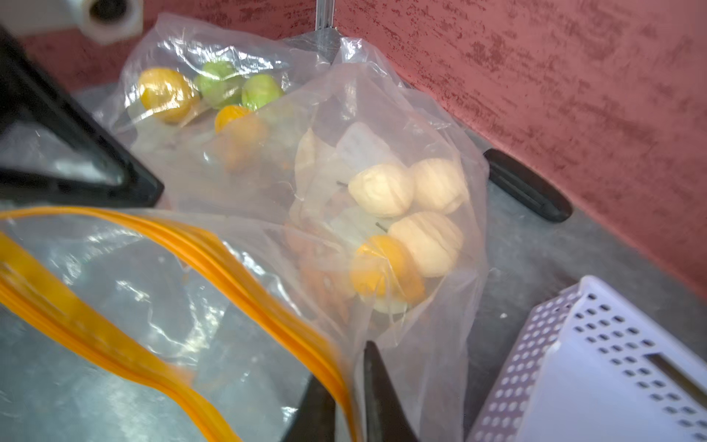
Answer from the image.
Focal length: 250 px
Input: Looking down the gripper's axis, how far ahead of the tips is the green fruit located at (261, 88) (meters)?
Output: approx. 0.350 m
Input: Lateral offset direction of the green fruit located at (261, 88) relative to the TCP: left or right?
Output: left
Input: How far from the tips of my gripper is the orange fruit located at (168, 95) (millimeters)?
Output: approx. 423 mm
